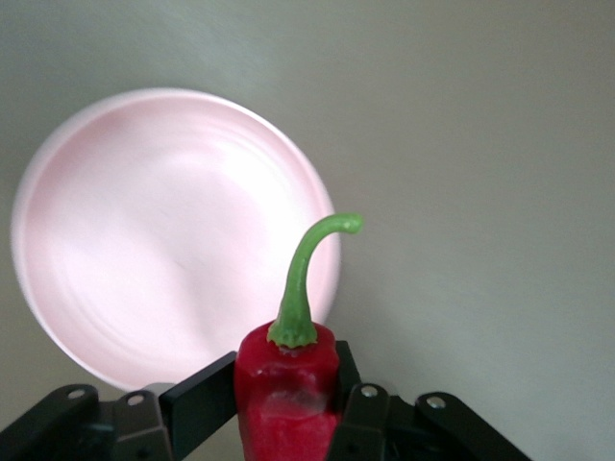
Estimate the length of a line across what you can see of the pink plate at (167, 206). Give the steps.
Physical span ≈ 19.3 cm
Opposite edges: (41, 324), (279, 130)
Span in the image = √((279 − 41)² + (324 − 130)²) = 307 px
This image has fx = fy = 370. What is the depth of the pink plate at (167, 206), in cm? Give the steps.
Distance = focal length × physical span / span in the image = 370 × 19.3 / 307 = 23.3 cm
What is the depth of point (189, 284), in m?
0.258
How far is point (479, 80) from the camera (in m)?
0.258
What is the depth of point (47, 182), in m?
0.226
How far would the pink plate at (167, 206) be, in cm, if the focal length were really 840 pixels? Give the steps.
Distance = focal length × physical span / span in the image = 840 × 19.3 / 307 = 52.8 cm
